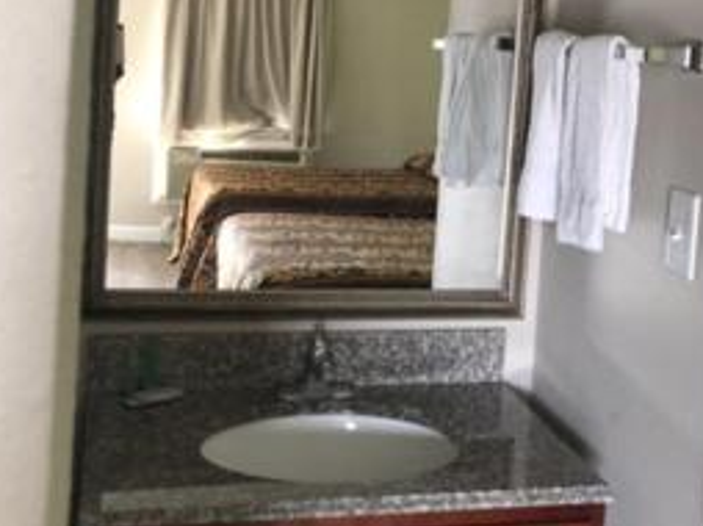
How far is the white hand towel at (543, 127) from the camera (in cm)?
186.8
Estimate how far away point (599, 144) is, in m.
1.728
